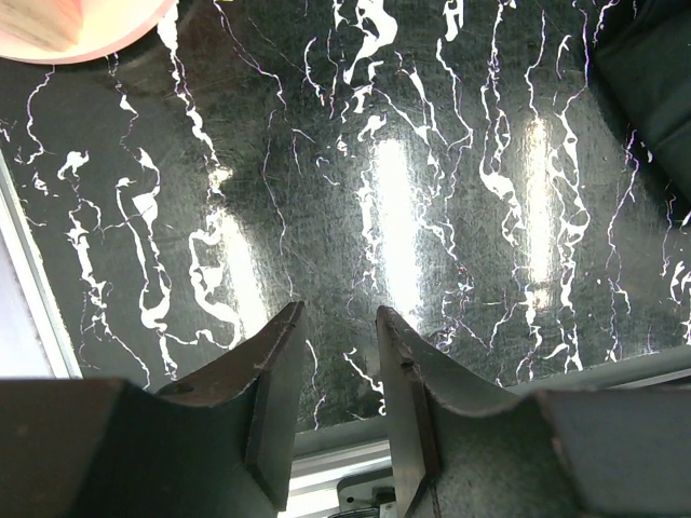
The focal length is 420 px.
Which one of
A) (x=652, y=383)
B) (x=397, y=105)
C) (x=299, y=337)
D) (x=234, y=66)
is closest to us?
(x=299, y=337)

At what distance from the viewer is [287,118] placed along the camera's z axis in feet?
0.891

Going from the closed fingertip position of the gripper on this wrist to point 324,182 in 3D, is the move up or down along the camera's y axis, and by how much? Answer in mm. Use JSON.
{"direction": "up", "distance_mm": 74}

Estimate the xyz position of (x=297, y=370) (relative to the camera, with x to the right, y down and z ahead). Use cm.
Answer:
(-1.7, 3.6, 14.1)

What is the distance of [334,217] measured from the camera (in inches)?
11.59

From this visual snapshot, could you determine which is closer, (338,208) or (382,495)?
(338,208)

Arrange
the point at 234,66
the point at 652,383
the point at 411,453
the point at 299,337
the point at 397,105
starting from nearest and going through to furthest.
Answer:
the point at 411,453 → the point at 299,337 → the point at 234,66 → the point at 397,105 → the point at 652,383

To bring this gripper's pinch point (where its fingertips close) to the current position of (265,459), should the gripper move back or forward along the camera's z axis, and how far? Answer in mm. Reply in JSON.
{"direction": "back", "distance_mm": 63}

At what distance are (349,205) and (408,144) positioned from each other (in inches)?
2.31

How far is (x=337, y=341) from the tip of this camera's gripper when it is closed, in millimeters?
176

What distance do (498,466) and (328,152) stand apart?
10.02 inches

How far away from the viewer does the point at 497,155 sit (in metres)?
0.303

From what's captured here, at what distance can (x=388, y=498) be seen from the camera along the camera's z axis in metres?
0.366

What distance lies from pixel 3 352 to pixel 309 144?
0.811 feet

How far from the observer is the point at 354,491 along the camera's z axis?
35.6 cm

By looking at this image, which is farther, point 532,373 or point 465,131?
point 532,373

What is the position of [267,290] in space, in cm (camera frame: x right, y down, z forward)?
(-5.7, 2.0, 30.0)

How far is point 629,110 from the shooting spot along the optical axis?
0.997 feet

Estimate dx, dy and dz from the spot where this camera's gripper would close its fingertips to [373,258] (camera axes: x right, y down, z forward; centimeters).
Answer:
(2.1, -2.3, 15.8)

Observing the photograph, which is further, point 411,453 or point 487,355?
point 487,355

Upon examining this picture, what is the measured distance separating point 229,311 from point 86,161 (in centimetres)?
13.1

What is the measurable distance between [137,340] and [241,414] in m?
0.263

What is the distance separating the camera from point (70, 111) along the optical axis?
24.9 centimetres

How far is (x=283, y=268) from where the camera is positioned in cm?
29.8

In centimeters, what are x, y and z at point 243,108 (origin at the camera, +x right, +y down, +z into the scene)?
(-6.6, -9.8, 26.5)

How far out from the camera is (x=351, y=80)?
0.893 feet

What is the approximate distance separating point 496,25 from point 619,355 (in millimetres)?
297
